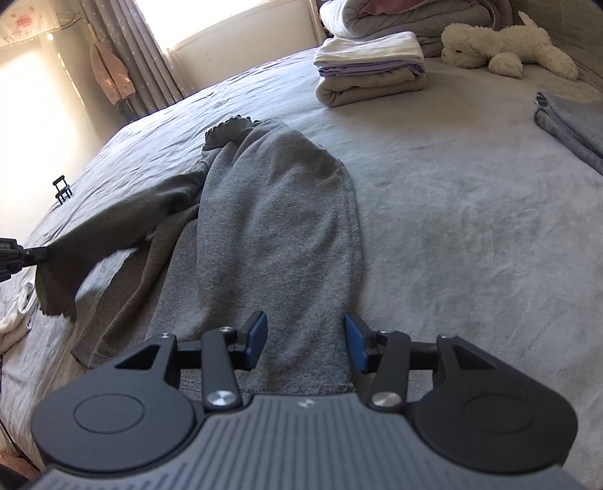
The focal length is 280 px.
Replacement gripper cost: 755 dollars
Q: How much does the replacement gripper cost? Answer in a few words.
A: 755 dollars
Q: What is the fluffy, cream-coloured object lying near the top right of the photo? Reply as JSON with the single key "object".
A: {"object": "stuffed animal"}
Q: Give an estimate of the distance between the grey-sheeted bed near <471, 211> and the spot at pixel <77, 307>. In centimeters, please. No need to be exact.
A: 47 cm
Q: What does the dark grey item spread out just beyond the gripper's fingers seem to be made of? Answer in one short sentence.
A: It seems to be made of soft, fleecy fabric.
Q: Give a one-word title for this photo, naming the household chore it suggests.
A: Laundry
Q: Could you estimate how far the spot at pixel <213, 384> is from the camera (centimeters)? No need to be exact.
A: 7 cm
